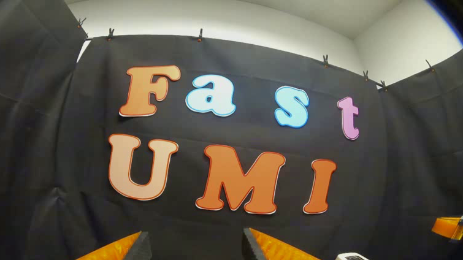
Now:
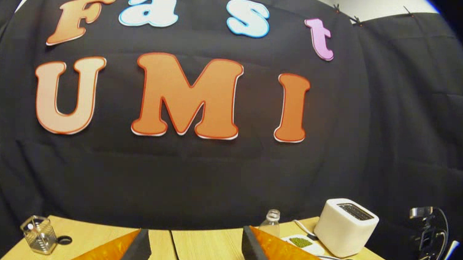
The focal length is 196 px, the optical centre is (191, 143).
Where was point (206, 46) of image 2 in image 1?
[258, 139]
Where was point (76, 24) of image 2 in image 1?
[147, 99]
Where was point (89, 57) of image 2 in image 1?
[163, 139]
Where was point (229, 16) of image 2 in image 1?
[276, 106]
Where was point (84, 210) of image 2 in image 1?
hidden
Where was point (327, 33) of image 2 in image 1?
[355, 111]
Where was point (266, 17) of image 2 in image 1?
[306, 104]
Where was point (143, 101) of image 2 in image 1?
[206, 184]
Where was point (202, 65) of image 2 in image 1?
[254, 156]
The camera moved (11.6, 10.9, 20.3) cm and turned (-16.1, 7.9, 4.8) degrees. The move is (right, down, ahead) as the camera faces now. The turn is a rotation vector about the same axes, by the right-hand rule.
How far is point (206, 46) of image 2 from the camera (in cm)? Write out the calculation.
Match in image 1: (258, 139)
Lens distortion: too large to triangulate
Estimated depth ≈ 61.7 cm
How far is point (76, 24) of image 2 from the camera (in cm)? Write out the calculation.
Match in image 1: (147, 99)
Lens distortion: too large to triangulate
Estimated depth ≈ 55.2 cm
